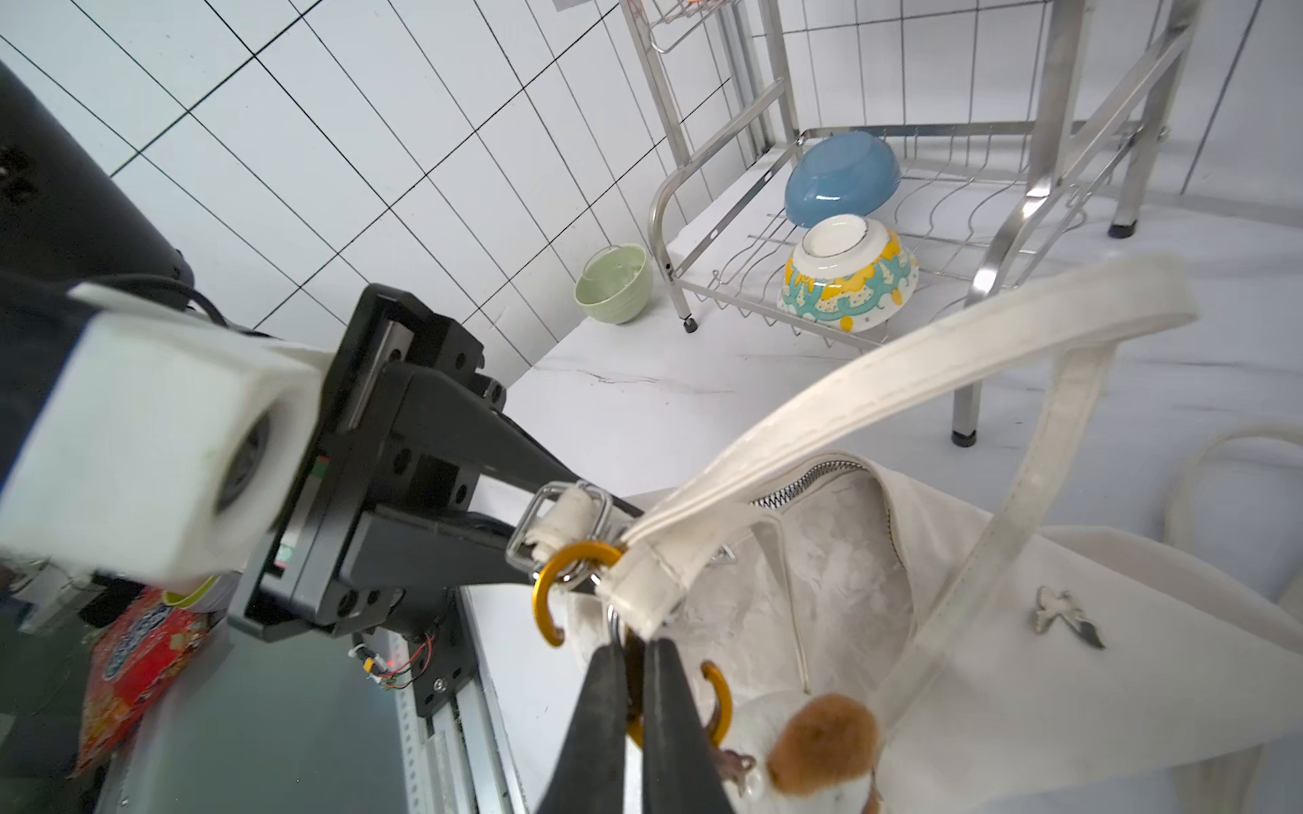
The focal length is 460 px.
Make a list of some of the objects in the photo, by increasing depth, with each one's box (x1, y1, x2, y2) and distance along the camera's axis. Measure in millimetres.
1. yellow patterned bowl: [777, 214, 919, 333]; 372 mm
2. blue bowl: [785, 131, 901, 228]; 452 mm
3. green bowl: [574, 244, 652, 324]; 657 mm
4. red snack bag: [75, 589, 209, 774]; 661 mm

